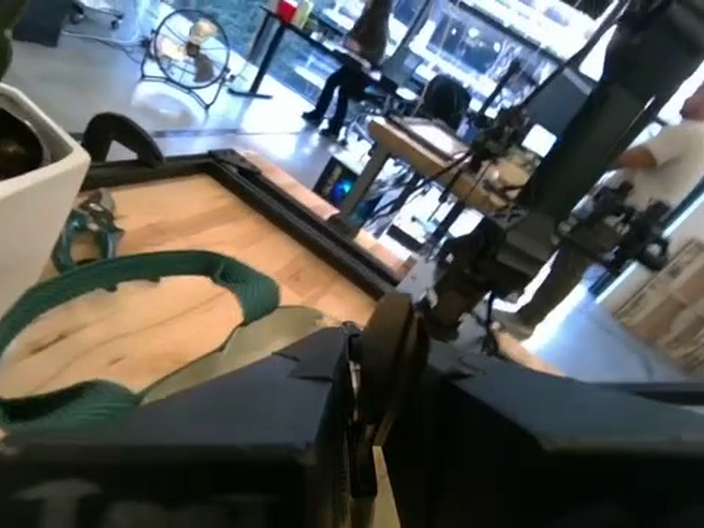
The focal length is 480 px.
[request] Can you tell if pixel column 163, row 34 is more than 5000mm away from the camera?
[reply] nope
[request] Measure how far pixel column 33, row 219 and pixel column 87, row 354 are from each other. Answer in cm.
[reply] roughly 13.6cm
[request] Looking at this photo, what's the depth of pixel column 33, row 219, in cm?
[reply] 20.7cm, roughly.
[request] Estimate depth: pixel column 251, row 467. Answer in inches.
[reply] About 1.3in from the camera.
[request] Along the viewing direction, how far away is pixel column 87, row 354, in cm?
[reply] I'd estimate 31.0cm.
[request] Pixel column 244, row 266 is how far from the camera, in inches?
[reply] 8.4in from the camera.
